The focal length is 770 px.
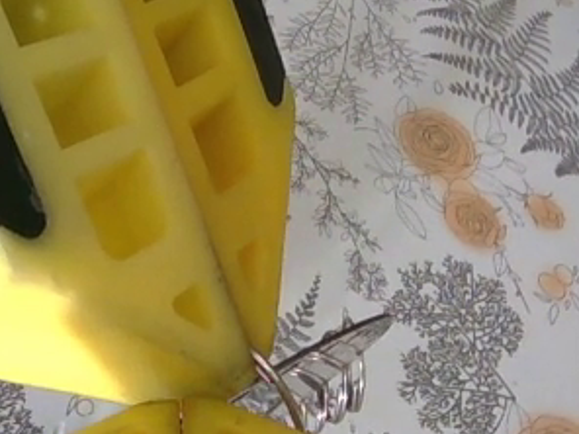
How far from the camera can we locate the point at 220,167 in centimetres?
9.8

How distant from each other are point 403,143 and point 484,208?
46 mm

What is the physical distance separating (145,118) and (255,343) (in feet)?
0.102

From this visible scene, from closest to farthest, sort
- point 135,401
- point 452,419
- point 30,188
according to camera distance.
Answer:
point 30,188, point 135,401, point 452,419

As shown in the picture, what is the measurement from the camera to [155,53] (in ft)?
0.277

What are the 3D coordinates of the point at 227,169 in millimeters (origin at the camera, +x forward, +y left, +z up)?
(97, 8, 6)

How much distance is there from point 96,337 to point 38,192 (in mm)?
18

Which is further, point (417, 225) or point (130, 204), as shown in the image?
point (417, 225)

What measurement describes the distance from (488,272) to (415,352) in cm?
5.6

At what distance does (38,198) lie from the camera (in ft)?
0.231

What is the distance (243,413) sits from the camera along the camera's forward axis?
87 millimetres

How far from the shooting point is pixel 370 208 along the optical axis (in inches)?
13.42

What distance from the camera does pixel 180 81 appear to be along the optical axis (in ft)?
0.311

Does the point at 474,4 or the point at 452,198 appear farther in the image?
the point at 474,4

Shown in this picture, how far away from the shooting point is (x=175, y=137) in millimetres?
86

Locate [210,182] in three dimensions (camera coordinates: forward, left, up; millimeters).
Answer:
(90, 9, 4)

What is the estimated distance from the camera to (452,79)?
40.1 cm
